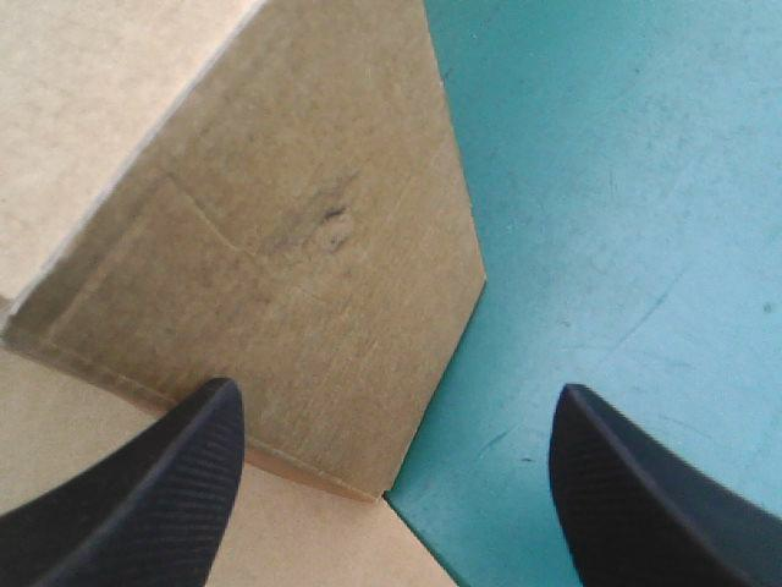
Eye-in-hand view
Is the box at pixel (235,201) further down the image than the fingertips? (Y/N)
N

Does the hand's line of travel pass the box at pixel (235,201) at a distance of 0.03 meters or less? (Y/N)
N

